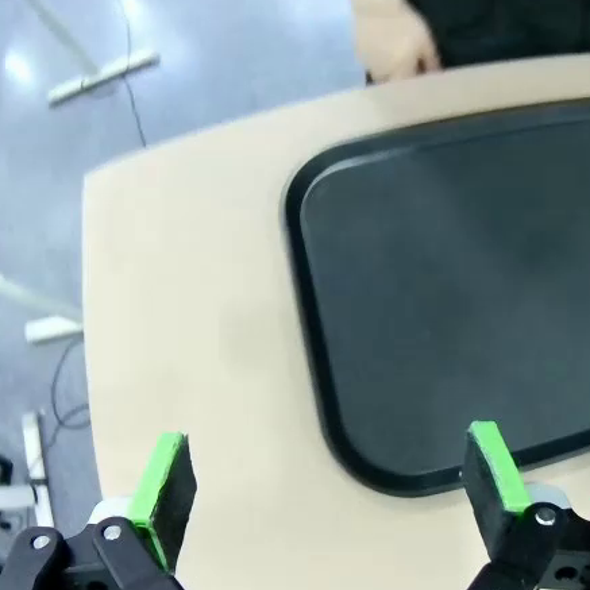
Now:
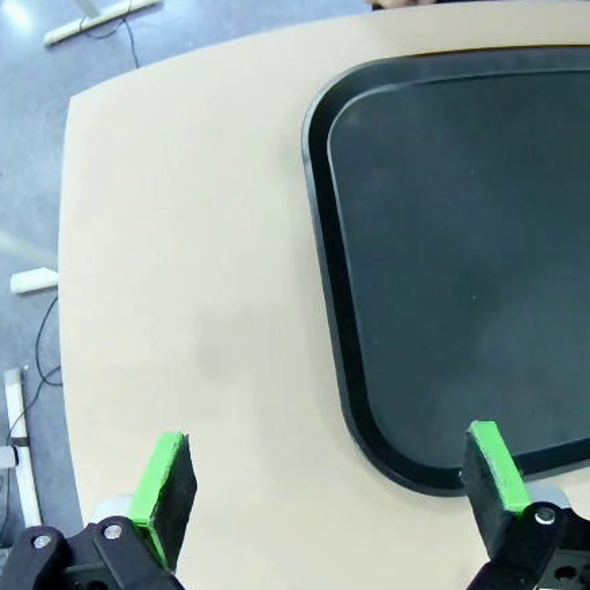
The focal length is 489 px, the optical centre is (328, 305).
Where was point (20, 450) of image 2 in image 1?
[39, 489]
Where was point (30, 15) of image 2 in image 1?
[32, 72]
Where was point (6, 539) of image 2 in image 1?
hidden
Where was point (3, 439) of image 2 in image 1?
[22, 479]
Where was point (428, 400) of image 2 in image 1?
[391, 416]
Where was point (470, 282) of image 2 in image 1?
[423, 317]
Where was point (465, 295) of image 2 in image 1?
[419, 327]
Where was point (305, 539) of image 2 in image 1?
[295, 538]
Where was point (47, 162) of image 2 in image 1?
[57, 216]
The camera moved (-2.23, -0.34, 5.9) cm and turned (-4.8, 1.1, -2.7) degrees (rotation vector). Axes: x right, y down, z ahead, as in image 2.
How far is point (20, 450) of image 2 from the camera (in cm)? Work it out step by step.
In image 1: (39, 489)
Lens distortion: too large to triangulate
Depth ≈ 119.7 cm
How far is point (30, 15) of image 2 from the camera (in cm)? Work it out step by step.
In image 1: (32, 72)
Lens distortion: too large to triangulate
Depth ≈ 155.3 cm
